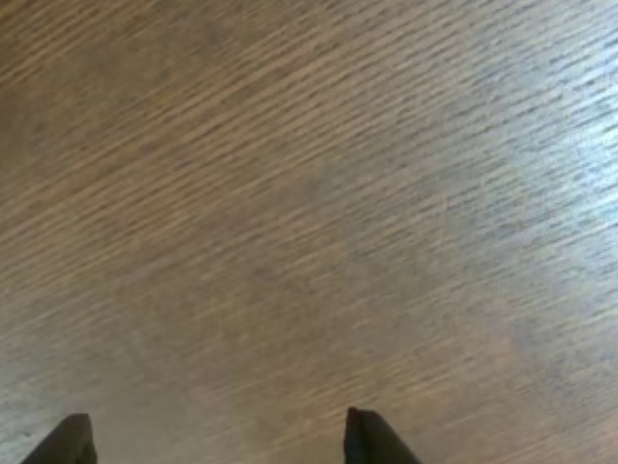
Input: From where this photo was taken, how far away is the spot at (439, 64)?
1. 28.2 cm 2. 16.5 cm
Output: 2. 16.5 cm
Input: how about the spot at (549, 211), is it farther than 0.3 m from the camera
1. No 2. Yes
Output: 1. No
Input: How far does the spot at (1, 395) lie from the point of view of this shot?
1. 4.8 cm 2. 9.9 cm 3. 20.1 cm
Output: 3. 20.1 cm
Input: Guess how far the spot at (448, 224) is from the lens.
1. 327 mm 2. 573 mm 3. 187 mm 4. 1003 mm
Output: 3. 187 mm
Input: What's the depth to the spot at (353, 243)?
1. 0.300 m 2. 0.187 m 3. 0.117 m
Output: 2. 0.187 m
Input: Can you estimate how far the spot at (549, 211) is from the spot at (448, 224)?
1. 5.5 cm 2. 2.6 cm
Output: 2. 2.6 cm
